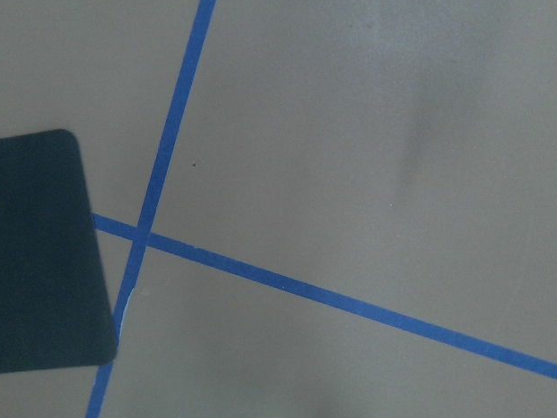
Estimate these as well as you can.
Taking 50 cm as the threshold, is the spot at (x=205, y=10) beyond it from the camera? No.
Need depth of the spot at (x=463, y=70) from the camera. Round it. 25 cm.
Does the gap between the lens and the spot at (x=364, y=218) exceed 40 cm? No.
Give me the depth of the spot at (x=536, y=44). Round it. 24 cm.
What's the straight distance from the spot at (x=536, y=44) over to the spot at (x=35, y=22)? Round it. 31 cm.
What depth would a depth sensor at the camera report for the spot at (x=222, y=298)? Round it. 28 cm.
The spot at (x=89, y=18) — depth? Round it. 26 cm.
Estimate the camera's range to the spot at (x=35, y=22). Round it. 27 cm.
